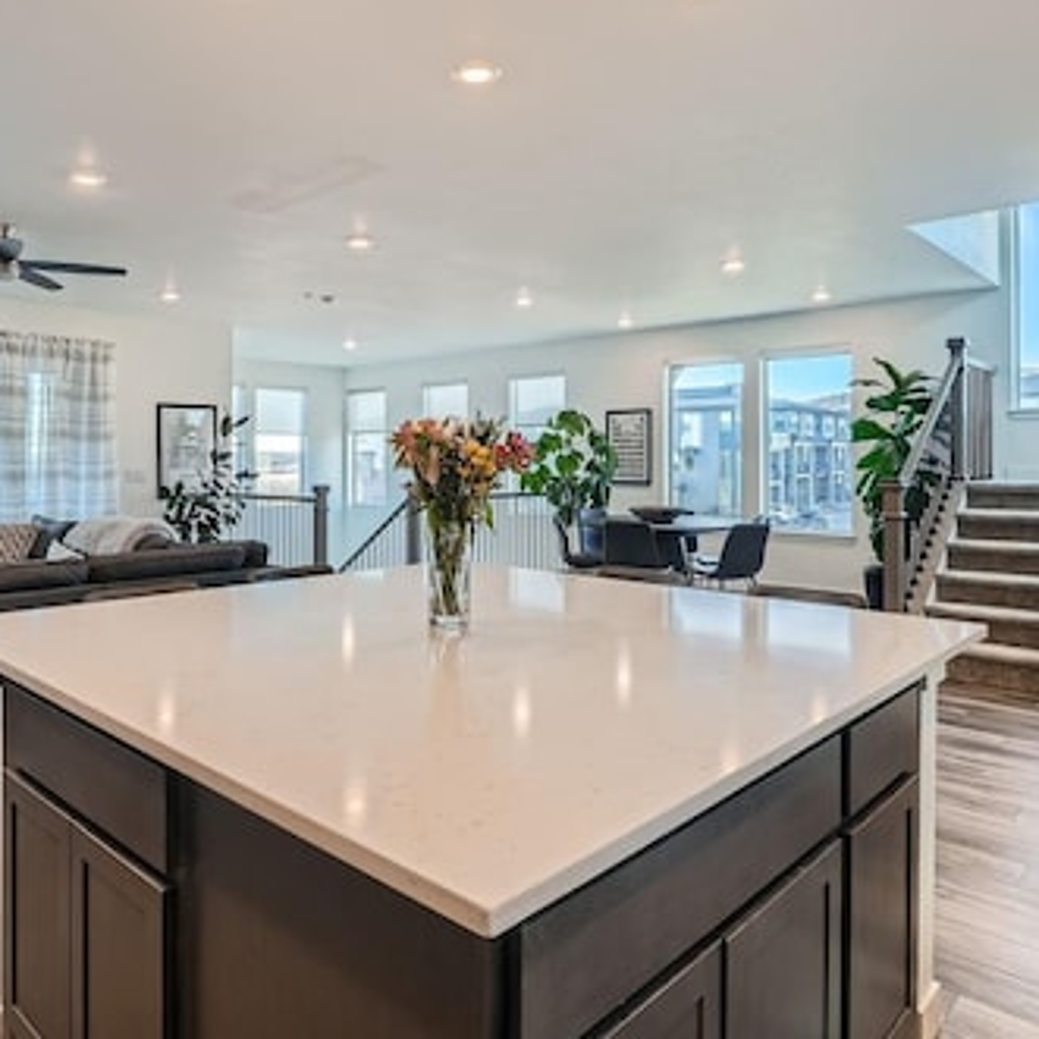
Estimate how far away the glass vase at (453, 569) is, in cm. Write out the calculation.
Opposite edges: (452, 520), (449, 631)
True size: about 26.2 cm
Size in the image = sqrt((452 - 449)^2 + (631 - 520)^2) = 111 px
Focal length: about 900 px
Depth = focal length * true size / size in the image = 900 * 26.2 / 111 = 212.4 cm
